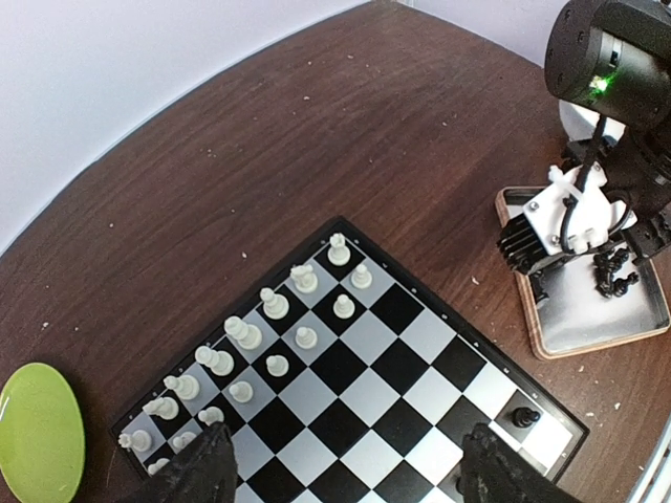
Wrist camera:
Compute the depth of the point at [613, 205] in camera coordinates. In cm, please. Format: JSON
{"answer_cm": 18.5}

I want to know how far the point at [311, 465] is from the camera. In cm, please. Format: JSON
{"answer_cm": 21.8}

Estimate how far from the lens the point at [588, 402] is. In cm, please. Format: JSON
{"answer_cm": 23.6}

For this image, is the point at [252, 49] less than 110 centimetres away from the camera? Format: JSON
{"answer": true}

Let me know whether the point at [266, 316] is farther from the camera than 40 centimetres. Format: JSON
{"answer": false}

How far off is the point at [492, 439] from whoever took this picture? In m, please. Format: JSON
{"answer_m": 0.077}

